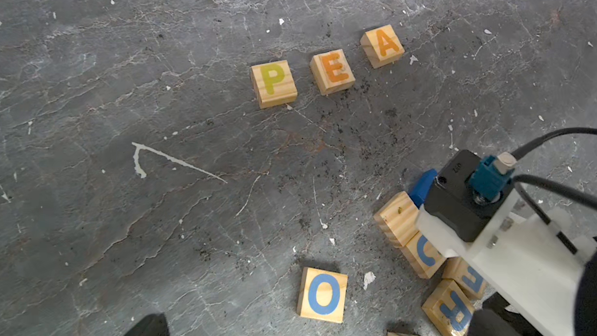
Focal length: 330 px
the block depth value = 300 mm
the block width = 34 mm
